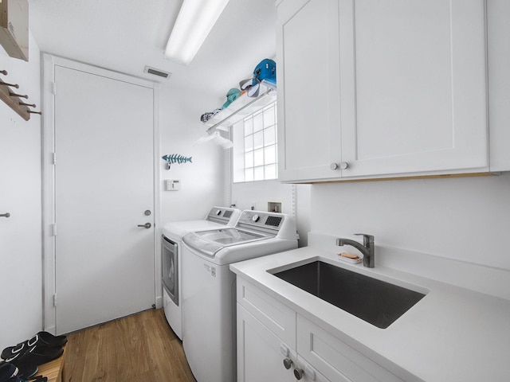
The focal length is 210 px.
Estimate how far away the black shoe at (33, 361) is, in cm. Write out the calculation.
Opposite edges: (17, 375), (63, 347)
Physical size across the line of sight: about 28.1 cm
Size in the image = sqrt((63 - 17)^2 + (375 - 347)^2) = 54 px
Depth = focal length * physical size / size in the image = 210 * 28.1 / 54 = 109.3 cm
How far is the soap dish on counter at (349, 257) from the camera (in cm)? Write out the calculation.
Opposite edges: (337, 255), (362, 261)
Physical size across the line of sight: about 14.6 cm
Size in the image = sqrt((362 - 337)^2 + (261 - 255)^2) = 26 px
Depth = focal length * physical size / size in the image = 210 * 14.6 / 26 = 117.9 cm
